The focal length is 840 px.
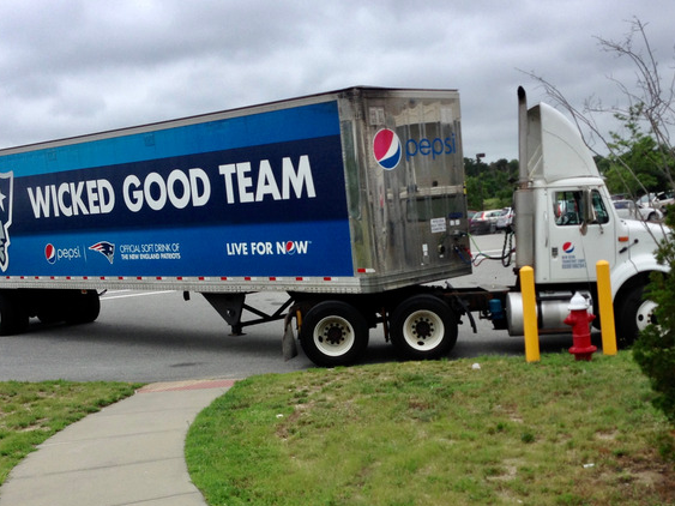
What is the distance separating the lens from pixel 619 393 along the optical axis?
741cm

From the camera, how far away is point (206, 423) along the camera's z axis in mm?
8260

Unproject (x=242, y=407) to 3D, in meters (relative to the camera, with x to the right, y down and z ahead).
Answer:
(-1.01, 1.65, 8.99)

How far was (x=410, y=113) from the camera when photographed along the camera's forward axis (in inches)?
456

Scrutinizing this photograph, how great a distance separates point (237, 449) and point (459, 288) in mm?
5811

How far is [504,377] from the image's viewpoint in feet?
28.6

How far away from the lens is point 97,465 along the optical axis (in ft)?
23.2

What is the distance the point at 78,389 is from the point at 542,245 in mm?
6450

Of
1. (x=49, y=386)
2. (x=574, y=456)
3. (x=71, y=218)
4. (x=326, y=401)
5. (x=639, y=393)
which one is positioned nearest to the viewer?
(x=574, y=456)

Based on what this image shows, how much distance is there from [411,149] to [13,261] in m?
9.29

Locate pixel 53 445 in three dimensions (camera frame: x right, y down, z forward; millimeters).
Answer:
(-2682, 1817, 7936)

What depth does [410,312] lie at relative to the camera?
11.6 metres

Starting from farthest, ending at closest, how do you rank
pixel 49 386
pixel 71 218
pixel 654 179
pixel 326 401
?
pixel 654 179, pixel 71 218, pixel 49 386, pixel 326 401

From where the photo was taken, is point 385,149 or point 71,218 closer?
point 385,149

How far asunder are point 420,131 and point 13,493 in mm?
7329

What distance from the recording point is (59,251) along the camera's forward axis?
621 inches

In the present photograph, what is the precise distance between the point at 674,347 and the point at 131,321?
15.5m

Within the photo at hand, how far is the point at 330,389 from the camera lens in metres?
9.24

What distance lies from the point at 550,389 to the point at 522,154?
15.3 feet

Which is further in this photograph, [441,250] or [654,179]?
[654,179]

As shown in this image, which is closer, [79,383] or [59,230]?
[79,383]

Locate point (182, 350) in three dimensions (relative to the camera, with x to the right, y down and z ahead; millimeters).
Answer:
(-2679, 1693, 14545)

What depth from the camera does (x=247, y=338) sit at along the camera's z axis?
15.2 m
